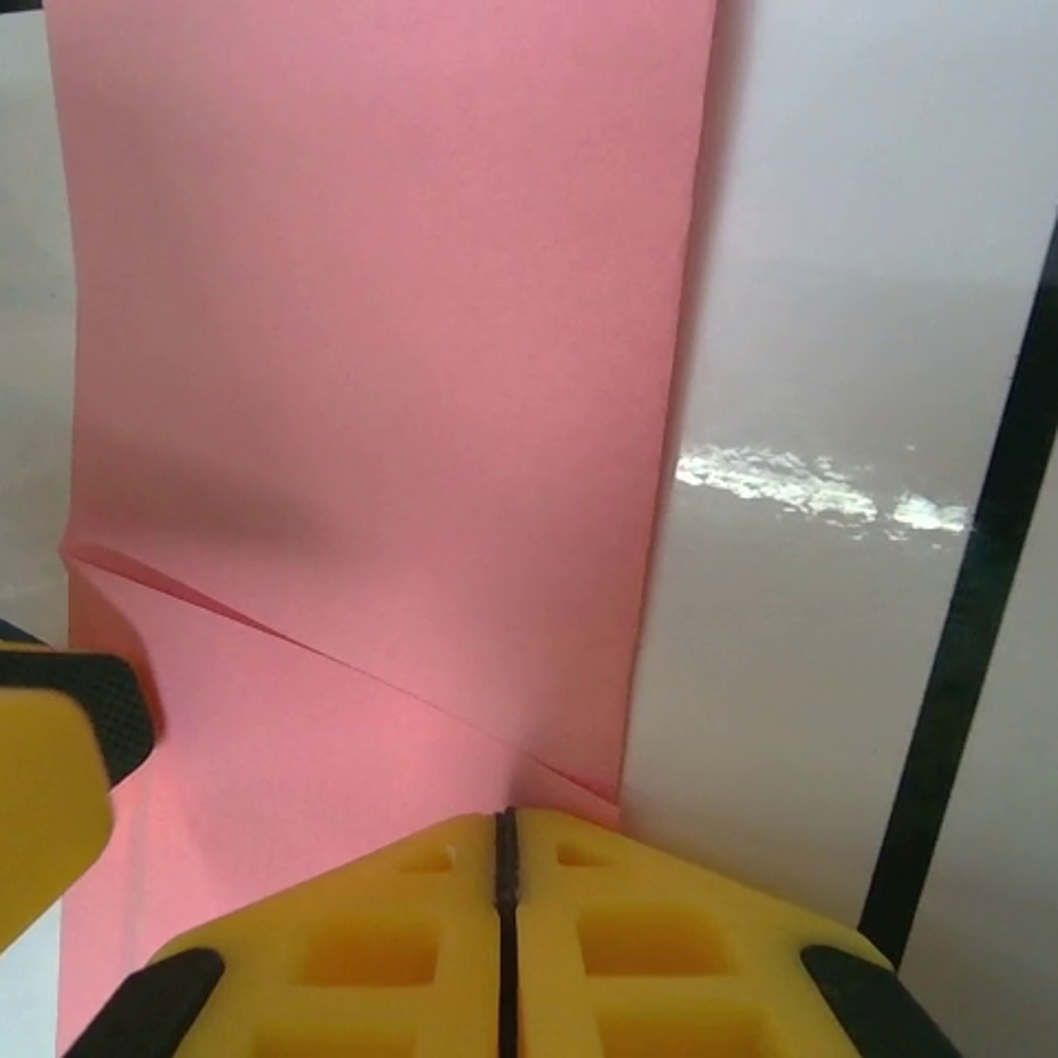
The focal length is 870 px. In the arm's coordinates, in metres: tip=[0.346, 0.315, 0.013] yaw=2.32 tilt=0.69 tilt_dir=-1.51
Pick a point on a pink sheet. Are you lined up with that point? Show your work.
Pink sheet: at (382, 230)
Spot straight below the gripper: (521, 852)
Offset right in the image ~ -0.014 m
Offset up in the image ~ 0.069 m
Image right, in the arm's axes = (cos(yaw), sin(yaw)) = (cos(2.32), sin(2.32)) = (-0.681, 0.732)
Image up, in the arm's axes = (-sin(yaw), cos(yaw)) = (-0.732, -0.681)
Move = offset right * image right + offset up * image up = -0.014 * (-0.681, 0.732) + 0.069 * (-0.732, -0.681) = (-0.041, -0.057) m
New position = tip + move = (0.346, 0.315) + (-0.041, -0.057) = (0.305, 0.258) m
Length of the move = sqrt((-0.041)**2 + (-0.057)**2) = 0.070 m
Lined up (within 0.02 m)? 0.070 >= 0.02, so no
